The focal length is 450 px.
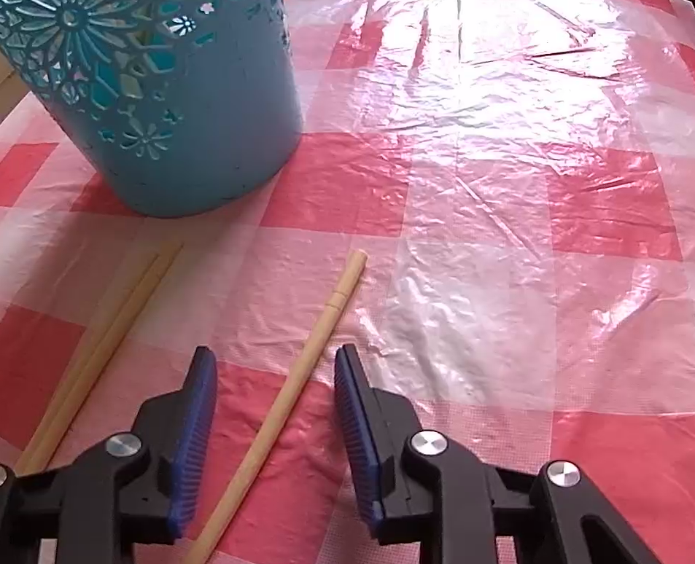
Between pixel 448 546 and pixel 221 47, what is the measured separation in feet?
0.48

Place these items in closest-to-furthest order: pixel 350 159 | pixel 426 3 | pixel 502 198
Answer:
1. pixel 502 198
2. pixel 350 159
3. pixel 426 3

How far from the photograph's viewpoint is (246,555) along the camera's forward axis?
0.341 ft

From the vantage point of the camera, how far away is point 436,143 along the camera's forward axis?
0.598 feet

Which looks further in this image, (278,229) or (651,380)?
(278,229)

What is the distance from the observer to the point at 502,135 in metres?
0.18

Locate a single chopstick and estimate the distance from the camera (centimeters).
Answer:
[298,383], 13.2 centimeters

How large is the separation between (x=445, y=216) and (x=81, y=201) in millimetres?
175

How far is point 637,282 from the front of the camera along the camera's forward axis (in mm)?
133

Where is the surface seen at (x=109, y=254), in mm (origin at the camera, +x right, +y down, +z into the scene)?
(-101, -11, 173)

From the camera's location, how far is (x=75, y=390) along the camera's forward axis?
136 mm

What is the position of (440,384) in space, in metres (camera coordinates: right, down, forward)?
(0.028, 0.030, 0.127)

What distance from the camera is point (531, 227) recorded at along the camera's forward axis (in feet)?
0.50

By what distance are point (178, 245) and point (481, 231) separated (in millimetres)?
117

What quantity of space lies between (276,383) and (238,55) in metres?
0.11

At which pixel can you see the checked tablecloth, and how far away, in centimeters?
(532, 200), 15.9 centimeters

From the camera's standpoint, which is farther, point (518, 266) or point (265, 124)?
point (265, 124)

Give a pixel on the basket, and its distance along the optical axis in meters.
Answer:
(146, 10), 0.103 meters

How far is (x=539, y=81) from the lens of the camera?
0.645ft

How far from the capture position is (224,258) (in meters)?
0.16
